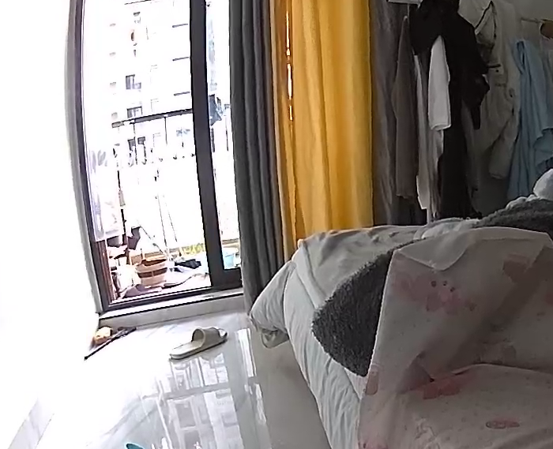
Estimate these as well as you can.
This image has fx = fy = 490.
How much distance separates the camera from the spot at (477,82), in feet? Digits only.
6.2
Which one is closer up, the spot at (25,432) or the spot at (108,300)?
spot at (25,432)
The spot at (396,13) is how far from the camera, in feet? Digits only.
6.5
